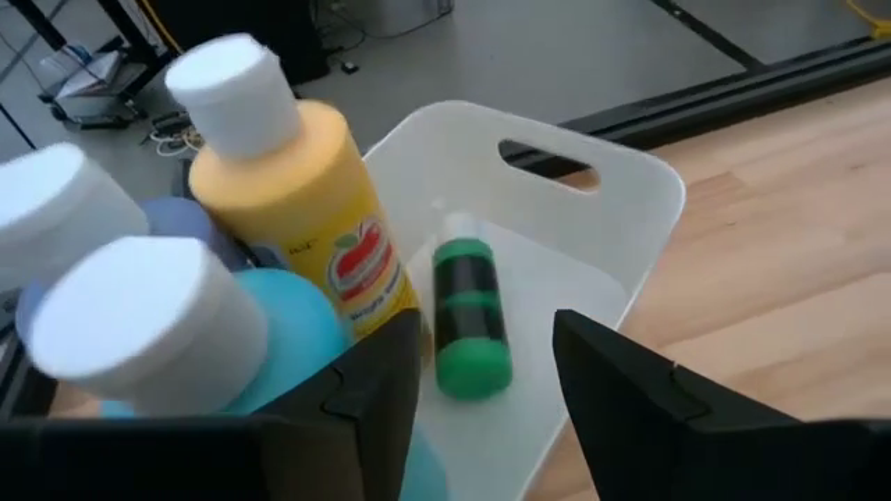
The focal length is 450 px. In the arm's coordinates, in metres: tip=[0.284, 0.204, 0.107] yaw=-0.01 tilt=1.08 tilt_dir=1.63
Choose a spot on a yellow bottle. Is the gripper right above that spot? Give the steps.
Yellow bottle: pixel (300, 209)
Where the gripper would land: (505, 474)
Error right in the picture ~ -0.050 m
Error up in the picture ~ 0.033 m
Picture right, in the arm's axes = (cos(yaw), sin(yaw)) = (cos(-0.01), sin(-0.01)) = (1.000, -0.010)
Picture up, in the arm's axes = (-sin(yaw), cos(yaw)) = (0.010, 1.000)
Move = error right * picture right + error up * picture up = -0.050 * (1.000, -0.010) + 0.033 * (0.010, 1.000) = (-0.050, 0.034) m
New position = tip + move = (0.284, 0.204) + (-0.050, 0.034) = (0.234, 0.238) m
Length of the move = sqrt((-0.050)**2 + 0.034**2) = 0.060 m
Lined up (within 0.02 m)? 0.060 >= 0.02, so no
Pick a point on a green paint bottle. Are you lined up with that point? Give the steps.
Green paint bottle: pixel (469, 319)
Where the gripper would land: (505, 474)
Error right in the picture ~ -0.012 m
Error up in the picture ~ 0.058 m
Picture right, in the arm's axes = (cos(yaw), sin(yaw)) = (cos(-0.01), sin(-0.01)) = (1.000, -0.010)
Picture up, in the arm's axes = (-sin(yaw), cos(yaw)) = (0.010, 1.000)
Move = error right * picture right + error up * picture up = -0.012 * (1.000, -0.010) + 0.058 * (0.010, 1.000) = (-0.011, 0.058) m
New position = tip + move = (0.284, 0.204) + (-0.011, 0.058) = (0.273, 0.262) m
Length of the move = sqrt((-0.011)**2 + 0.058**2) = 0.059 m
Lined up (within 0.02 m)? 0.059 >= 0.02, so no
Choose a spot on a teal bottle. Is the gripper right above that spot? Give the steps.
Teal bottle: pixel (210, 350)
Where the gripper would land: (505, 474)
Error right in the picture ~ -0.043 m
Error up in the picture ~ -0.024 m (as if seen from straight overhead; perspective puts the point's pixel above the landing spot)
Picture right, in the arm's axes = (cos(yaw), sin(yaw)) = (cos(-0.01), sin(-0.01)) = (1.000, -0.010)
Picture up, in the arm's axes = (-sin(yaw), cos(yaw)) = (0.010, 1.000)
Move = error right * picture right + error up * picture up = -0.043 * (1.000, -0.010) + (-0.024) * (0.010, 1.000) = (-0.043, -0.024) m
New position = tip + move = (0.284, 0.204) + (-0.043, -0.024) = (0.241, 0.180) m
Length of the move = sqrt((-0.043)**2 + (-0.024)**2) = 0.049 m
Lined up (within 0.02 m)? 0.049 >= 0.02, so no
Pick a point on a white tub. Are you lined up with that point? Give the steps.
White tub: pixel (613, 209)
Where the gripper would land: (505, 474)
Error right in the picture ~ 0.063 m
Error up in the picture ~ 0.106 m
Picture right, in the arm's axes = (cos(yaw), sin(yaw)) = (cos(-0.01), sin(-0.01)) = (1.000, -0.010)
Picture up, in the arm's axes = (-sin(yaw), cos(yaw)) = (0.010, 1.000)
Move = error right * picture right + error up * picture up = 0.063 * (1.000, -0.010) + 0.106 * (0.010, 1.000) = (0.064, 0.105) m
New position = tip + move = (0.284, 0.204) + (0.064, 0.105) = (0.348, 0.309) m
Length of the move = sqrt(0.064**2 + 0.105**2) = 0.123 m
Lined up (within 0.02 m)? 0.123 >= 0.02, so no
